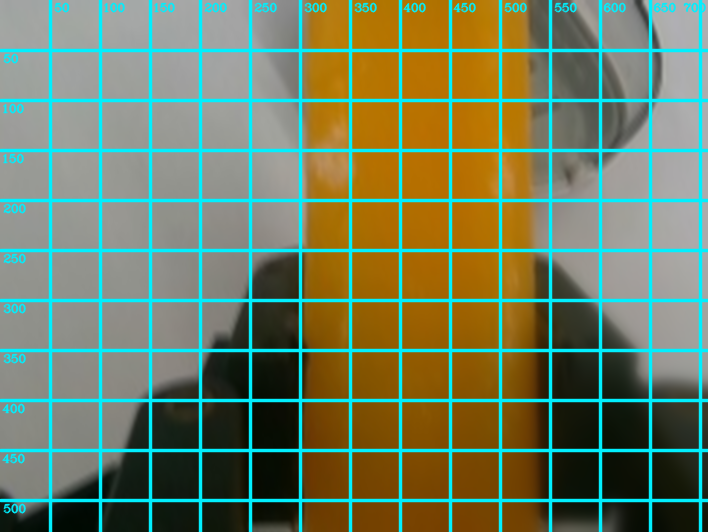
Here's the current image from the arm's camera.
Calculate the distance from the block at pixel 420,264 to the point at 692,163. 8.5 inches
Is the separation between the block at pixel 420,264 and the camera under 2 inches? no
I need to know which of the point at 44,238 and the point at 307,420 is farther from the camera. the point at 44,238
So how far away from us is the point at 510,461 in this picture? 3.1 inches
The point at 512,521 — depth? 3.1 inches
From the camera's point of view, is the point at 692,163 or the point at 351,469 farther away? the point at 692,163
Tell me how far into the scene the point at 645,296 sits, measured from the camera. 9.3 inches
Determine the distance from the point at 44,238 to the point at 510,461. 7.8 inches
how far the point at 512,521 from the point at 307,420 1.1 inches
